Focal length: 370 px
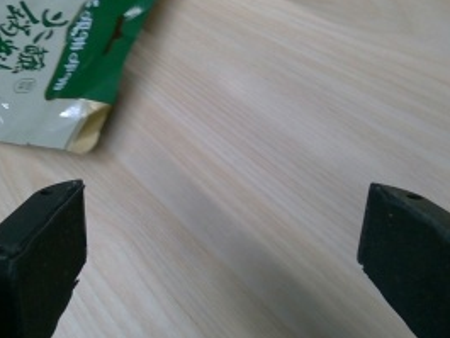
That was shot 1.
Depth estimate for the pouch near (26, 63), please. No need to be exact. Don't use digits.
Two hundred three millimetres
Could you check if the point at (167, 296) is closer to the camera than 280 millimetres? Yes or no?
Yes
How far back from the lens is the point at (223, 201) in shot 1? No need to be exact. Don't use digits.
One hundred fifty-four millimetres
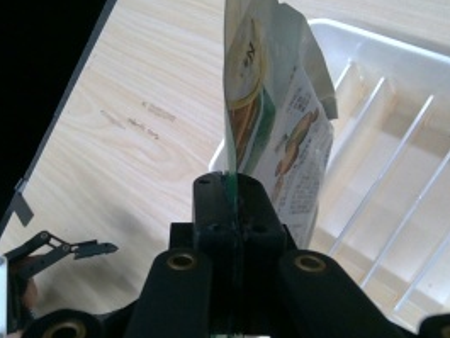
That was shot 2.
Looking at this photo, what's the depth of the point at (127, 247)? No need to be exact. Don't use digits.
Three hundred eighty-one millimetres
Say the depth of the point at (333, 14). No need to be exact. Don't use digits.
Three hundred thirty-one millimetres
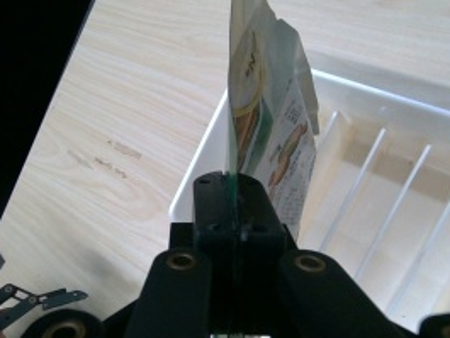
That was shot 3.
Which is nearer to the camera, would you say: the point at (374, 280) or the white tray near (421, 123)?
The white tray near (421, 123)
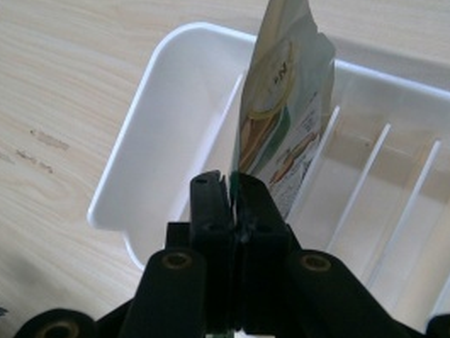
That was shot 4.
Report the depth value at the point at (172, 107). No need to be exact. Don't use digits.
Two hundred twenty millimetres
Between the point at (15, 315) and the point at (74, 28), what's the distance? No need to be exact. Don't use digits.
Two hundred sixty-seven millimetres
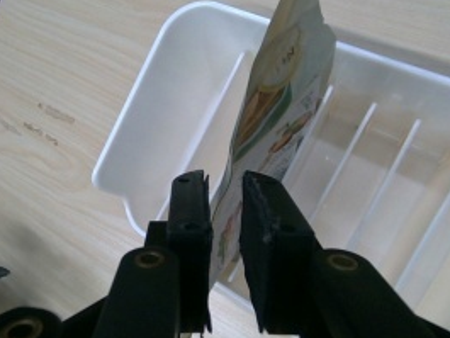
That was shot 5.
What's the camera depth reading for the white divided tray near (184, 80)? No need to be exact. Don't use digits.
Two hundred forty-one millimetres
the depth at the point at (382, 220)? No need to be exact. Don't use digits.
Two hundred forty-six millimetres
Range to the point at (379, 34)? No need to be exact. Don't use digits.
Two hundred sixty-three millimetres
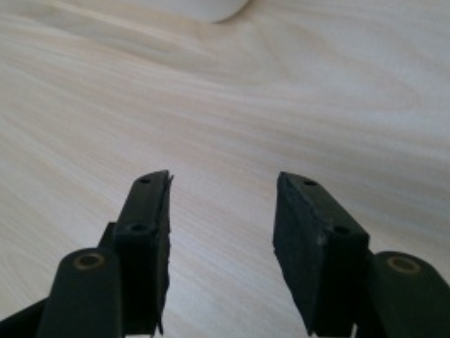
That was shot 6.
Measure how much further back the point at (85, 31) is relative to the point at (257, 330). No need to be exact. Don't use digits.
Seventy-one millimetres
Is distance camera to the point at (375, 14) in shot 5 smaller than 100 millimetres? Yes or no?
No
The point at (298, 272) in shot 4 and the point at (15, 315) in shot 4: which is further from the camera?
The point at (15, 315) in shot 4
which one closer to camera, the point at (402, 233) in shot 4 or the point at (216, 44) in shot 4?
The point at (216, 44) in shot 4
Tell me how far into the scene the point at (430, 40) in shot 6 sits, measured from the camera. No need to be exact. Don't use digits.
One hundred fifty-six millimetres
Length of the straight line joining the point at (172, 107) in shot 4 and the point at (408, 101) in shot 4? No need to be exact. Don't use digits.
One hundred twenty-two millimetres
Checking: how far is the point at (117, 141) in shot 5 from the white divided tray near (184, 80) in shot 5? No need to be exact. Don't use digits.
Sixty-three millimetres
